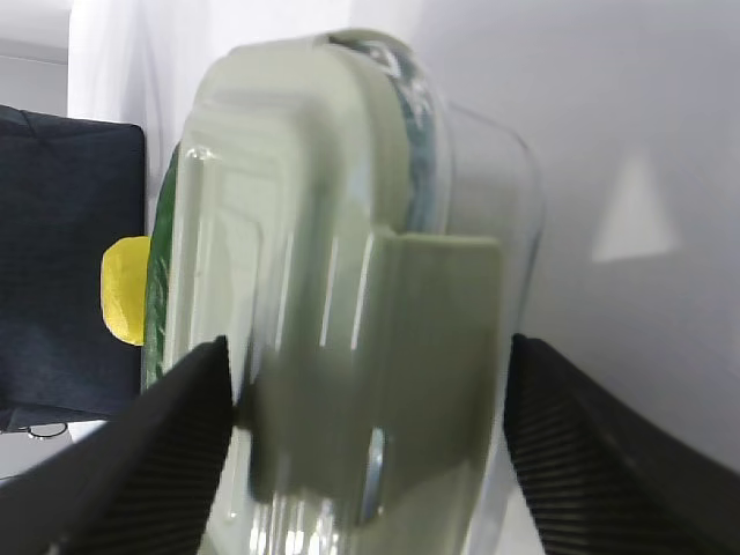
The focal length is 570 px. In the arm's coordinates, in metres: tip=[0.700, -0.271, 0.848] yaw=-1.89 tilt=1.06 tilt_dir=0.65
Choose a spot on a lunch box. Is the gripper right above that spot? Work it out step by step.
Lunch box: pixel (348, 278)
Spot straight below the gripper: (367, 375)
Error right in the picture ≈ 0.026 m (as if seen from straight overhead; perspective puts the point's pixel left of the landing spot)
Error up in the picture ≈ 0.019 m
Picture right, in the arm's axes = (cos(yaw), sin(yaw)) = (cos(-1.89), sin(-1.89)) = (-0.314, -0.949)
Picture up, in the arm's axes = (-sin(yaw), cos(yaw)) = (0.949, -0.314)
Move = error right × picture right + error up × picture up = 0.026 × (-0.314, -0.949) + 0.019 × (0.949, -0.314) = (0.010, -0.031) m
Goal = tip + move = (0.700, -0.271) + (0.010, -0.031) = (0.710, -0.302) m
Distance to move = √(0.010² + (-0.031)²) = 0.033 m
Lined up (within 0.02 m)? 0.033 ≥ 0.02, so no
